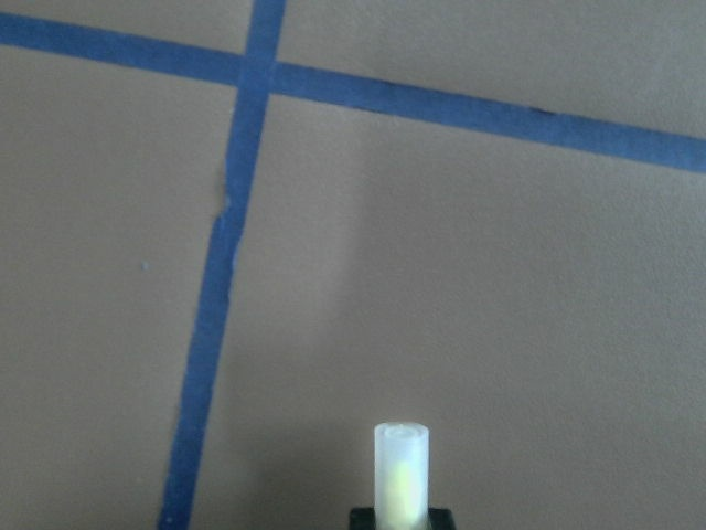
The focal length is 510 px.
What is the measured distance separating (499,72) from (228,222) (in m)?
0.101

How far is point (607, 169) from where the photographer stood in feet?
0.539

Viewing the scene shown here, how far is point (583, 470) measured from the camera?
0.164 metres

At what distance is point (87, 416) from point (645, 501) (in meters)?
0.186

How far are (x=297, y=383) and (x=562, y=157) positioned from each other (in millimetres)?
114

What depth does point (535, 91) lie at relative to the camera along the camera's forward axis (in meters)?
0.165

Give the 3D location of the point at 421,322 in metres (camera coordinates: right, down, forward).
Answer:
(0.022, 0.020, 0.167)

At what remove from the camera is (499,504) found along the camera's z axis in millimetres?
165

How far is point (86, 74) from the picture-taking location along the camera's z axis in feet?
0.565

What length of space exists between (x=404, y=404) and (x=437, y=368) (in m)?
0.016

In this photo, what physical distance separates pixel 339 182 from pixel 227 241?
42mm

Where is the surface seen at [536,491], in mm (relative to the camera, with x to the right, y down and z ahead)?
(59, 74, 165)

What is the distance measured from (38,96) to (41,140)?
0.050ft

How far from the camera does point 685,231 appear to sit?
0.163 m

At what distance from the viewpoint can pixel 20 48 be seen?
0.173 metres

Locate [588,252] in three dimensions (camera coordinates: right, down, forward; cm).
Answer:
(7.6, -0.4, 16.5)

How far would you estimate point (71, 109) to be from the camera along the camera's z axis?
172mm

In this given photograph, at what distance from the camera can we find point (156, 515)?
17.1 cm
